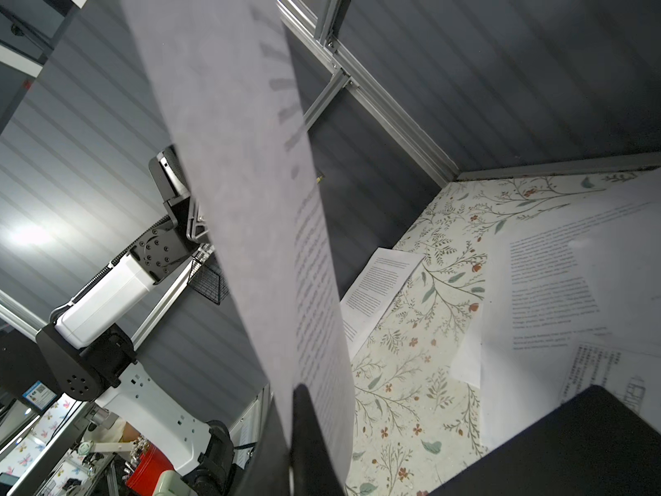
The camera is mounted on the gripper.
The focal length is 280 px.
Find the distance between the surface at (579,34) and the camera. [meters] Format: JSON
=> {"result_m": 0.352}
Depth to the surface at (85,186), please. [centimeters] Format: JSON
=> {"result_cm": 62.7}
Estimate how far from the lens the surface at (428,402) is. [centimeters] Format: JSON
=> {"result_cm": 39.0}
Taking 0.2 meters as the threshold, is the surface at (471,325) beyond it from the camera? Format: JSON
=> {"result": true}
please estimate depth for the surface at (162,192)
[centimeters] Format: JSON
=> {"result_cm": 32.2}
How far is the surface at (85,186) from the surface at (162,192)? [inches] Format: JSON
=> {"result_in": 20.5}
